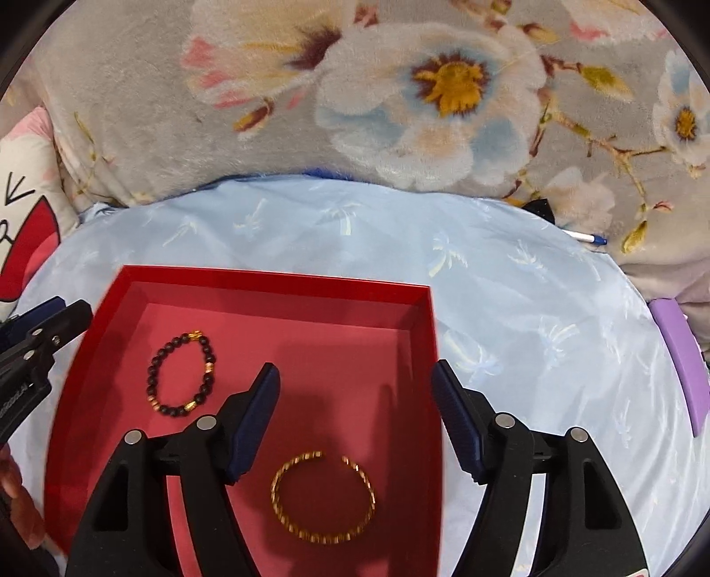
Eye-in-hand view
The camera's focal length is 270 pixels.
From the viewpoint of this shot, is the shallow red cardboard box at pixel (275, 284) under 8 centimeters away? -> no
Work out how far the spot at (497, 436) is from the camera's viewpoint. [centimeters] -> 6.8 centimeters
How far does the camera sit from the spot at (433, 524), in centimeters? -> 8.9 centimeters
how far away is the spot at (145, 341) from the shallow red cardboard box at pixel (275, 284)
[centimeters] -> 13.3 centimeters
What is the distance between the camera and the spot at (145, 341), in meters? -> 0.178 meters
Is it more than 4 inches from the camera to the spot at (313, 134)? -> yes
